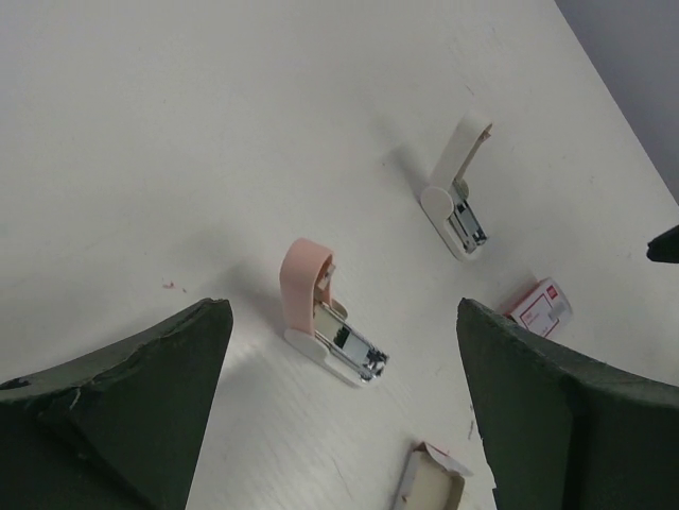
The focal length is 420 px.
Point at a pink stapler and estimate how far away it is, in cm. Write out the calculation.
Pixel: (319, 332)
Edge pixels: (286, 337), (343, 306)
Size in pixels = √((343 - 286)² + (337 - 306)²) = 65 px
Actual size ≈ 3.4 cm
Distance from the camera = focal length × actual size / size in pixels = 420 × 3.4 / 65 = 22.0 cm
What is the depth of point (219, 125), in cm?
24.0
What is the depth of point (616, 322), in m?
0.41
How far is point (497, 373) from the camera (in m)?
0.11
